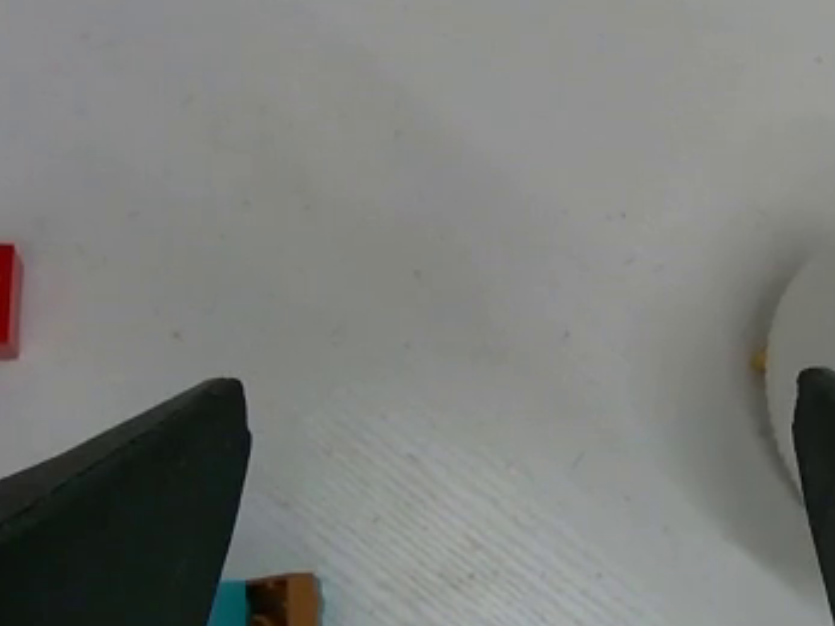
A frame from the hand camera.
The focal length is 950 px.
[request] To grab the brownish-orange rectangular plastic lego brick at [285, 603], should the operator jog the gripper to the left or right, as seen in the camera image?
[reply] left
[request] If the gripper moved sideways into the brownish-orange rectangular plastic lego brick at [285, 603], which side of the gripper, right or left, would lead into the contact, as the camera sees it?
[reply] left
